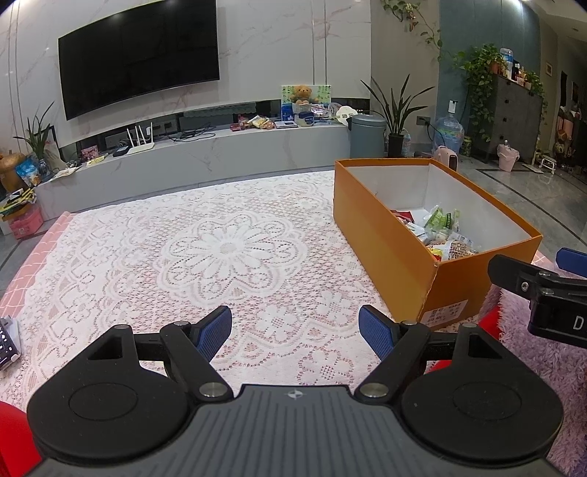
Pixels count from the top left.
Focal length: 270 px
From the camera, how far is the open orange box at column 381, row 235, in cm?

32.3 cm

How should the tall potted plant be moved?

Hold the pot, keep it upright.

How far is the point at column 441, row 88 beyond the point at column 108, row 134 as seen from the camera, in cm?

40.7 cm

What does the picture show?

A black gripper is over a table with a patterned white cloth and an open box of packets, in a room with a wall-mounted TV, a low ledge and plants.

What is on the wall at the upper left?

It is a large black flat-screen TV.

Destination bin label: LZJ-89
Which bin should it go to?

Bin LZJ-89

